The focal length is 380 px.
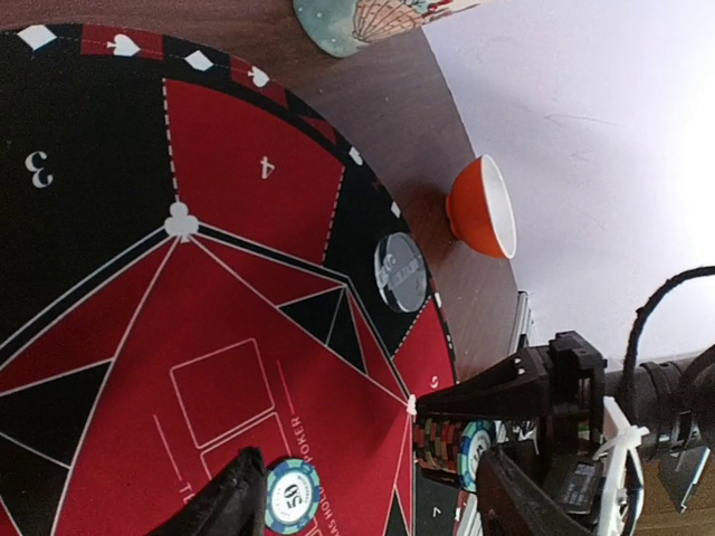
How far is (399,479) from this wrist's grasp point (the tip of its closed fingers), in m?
0.177

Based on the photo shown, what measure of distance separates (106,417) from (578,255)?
28.06 inches

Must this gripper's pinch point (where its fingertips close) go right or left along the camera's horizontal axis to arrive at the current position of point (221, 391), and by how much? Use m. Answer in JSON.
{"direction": "left", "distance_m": 0.063}

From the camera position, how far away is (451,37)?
0.509m

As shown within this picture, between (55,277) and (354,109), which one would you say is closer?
(55,277)

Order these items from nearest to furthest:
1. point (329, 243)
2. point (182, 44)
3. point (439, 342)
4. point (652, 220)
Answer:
point (182, 44)
point (329, 243)
point (439, 342)
point (652, 220)

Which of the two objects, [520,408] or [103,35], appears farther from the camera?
[520,408]

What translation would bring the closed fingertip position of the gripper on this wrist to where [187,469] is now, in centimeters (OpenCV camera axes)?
(-7.3, 2.3, 3.1)

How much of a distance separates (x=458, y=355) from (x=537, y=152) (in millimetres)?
397

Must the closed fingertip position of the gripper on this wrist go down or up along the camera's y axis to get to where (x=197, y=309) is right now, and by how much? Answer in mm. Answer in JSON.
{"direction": "up", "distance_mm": 40}

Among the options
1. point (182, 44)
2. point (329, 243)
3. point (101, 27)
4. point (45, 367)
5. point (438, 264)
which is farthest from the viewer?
point (438, 264)

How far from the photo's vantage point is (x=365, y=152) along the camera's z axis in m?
0.280

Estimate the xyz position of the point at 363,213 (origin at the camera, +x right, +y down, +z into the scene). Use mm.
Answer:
(-3, -45, 258)

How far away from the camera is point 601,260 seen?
607 mm

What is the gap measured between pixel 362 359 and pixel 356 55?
0.848 feet

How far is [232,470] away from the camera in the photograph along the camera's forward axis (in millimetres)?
78

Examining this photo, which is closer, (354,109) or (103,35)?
(103,35)

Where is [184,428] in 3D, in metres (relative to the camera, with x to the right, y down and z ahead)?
(-0.072, 0.059, 0.128)

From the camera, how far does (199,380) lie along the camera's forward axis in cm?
13.9

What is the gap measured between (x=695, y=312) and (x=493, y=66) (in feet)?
2.049

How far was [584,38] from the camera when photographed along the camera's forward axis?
43.5 cm

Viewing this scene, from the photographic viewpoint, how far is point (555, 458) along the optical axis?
15.8 centimetres

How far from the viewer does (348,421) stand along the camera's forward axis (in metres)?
0.210

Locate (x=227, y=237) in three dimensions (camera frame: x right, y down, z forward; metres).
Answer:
(-0.064, -0.019, 0.162)

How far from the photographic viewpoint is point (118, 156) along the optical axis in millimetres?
120

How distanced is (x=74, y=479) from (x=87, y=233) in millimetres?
86
